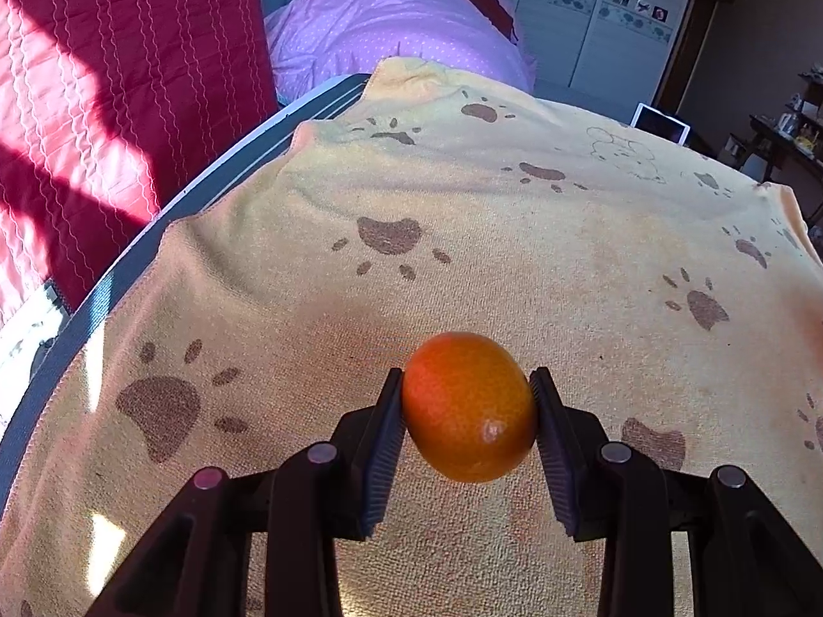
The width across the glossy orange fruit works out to 3.5 centimetres.
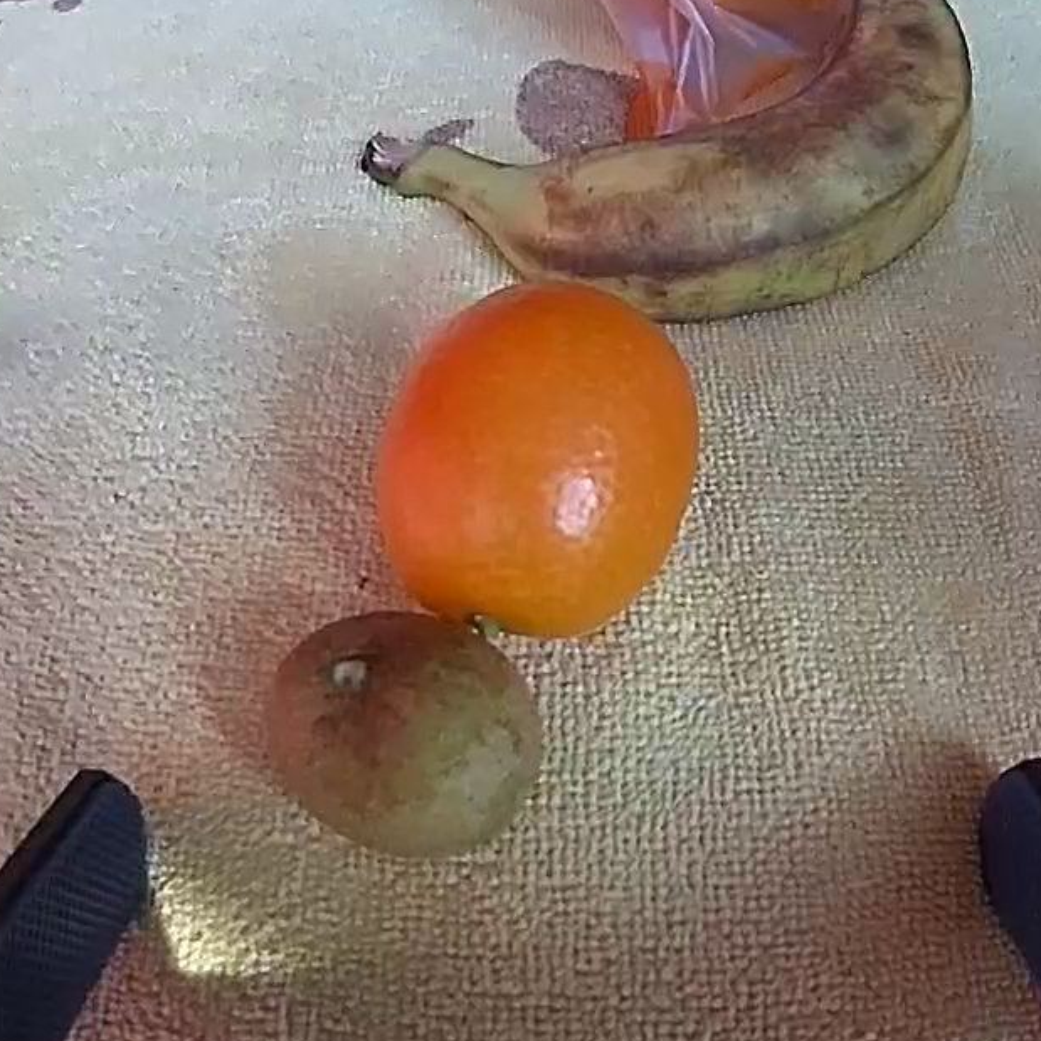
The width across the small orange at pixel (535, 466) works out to 3.3 centimetres.
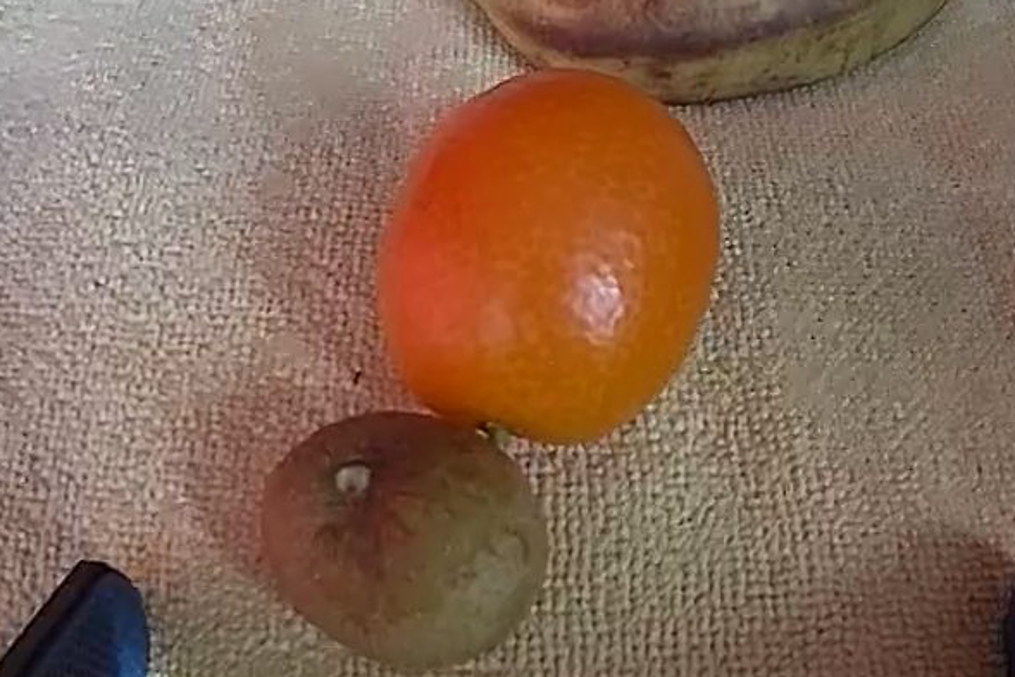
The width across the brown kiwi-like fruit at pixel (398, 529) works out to 2.9 centimetres.
